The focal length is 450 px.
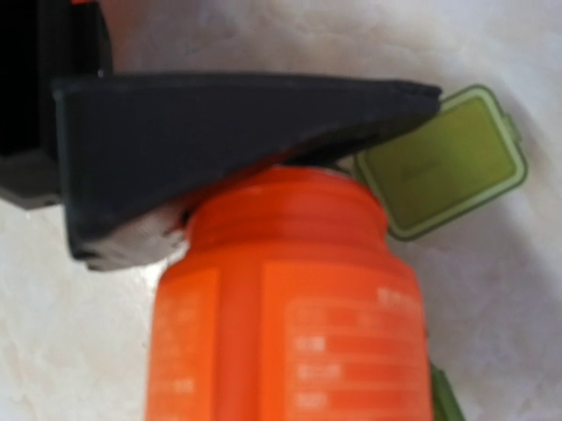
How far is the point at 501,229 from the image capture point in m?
0.127

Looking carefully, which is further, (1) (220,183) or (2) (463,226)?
(2) (463,226)

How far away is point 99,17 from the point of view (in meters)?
0.109

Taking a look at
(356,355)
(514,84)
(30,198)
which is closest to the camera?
(356,355)

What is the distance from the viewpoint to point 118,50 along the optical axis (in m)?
0.142

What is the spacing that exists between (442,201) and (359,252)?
5.3cm

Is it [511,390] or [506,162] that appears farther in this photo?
[511,390]

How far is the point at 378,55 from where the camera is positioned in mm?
129

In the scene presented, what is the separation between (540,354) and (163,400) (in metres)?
0.120

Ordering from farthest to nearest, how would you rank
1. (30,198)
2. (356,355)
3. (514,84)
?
(514,84) → (30,198) → (356,355)

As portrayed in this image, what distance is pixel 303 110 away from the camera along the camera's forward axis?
7.2 centimetres

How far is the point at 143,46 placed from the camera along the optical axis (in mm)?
140

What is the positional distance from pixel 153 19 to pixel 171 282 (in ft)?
0.342

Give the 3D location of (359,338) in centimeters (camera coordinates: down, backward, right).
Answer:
(1.8, -6.0, 1.1)

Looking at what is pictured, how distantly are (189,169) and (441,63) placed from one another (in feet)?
0.323

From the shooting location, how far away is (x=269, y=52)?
0.134m

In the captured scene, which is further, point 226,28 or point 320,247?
point 226,28

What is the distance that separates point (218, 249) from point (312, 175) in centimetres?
2.1

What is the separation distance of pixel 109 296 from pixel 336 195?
10.3 centimetres

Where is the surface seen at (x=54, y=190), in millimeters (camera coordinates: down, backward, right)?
(-5, -96, -51)

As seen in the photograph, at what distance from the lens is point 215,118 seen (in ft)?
0.209

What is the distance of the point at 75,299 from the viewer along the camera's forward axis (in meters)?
0.149

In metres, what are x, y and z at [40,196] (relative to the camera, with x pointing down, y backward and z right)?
(-0.003, -0.098, -0.055)
